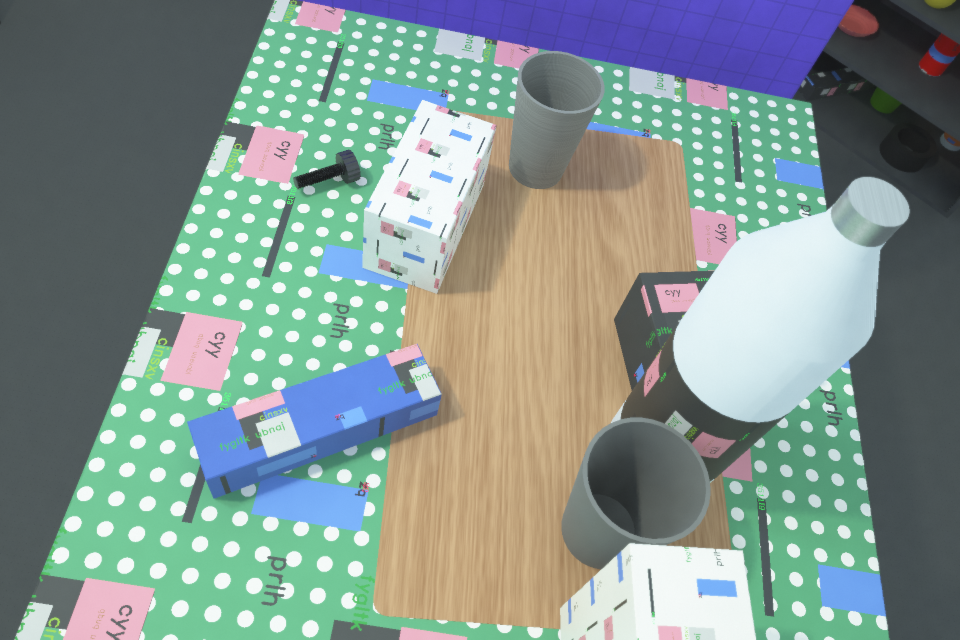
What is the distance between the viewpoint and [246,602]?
0.537m

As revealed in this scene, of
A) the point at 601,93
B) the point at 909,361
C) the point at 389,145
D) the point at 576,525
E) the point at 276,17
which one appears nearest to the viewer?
the point at 576,525

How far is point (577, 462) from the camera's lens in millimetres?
624

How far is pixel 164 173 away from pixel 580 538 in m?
1.274

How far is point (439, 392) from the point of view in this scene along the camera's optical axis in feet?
1.949

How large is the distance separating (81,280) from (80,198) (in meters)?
0.185

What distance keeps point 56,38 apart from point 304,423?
1.504 meters

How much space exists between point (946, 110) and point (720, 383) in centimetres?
157.0

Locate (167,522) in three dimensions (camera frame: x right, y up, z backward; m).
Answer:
(-0.218, -0.141, -0.557)

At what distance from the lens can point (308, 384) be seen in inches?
22.93

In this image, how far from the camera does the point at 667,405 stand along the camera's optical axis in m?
0.521

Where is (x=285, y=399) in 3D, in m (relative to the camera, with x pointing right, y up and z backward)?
(-0.140, -0.057, -0.574)

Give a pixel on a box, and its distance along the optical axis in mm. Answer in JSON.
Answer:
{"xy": [313, 419], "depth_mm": 569}

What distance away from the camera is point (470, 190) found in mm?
664

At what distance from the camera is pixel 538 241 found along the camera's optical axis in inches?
28.80

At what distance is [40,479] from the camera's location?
1209mm

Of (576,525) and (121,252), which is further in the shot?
(121,252)

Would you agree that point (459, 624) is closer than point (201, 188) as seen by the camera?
Yes
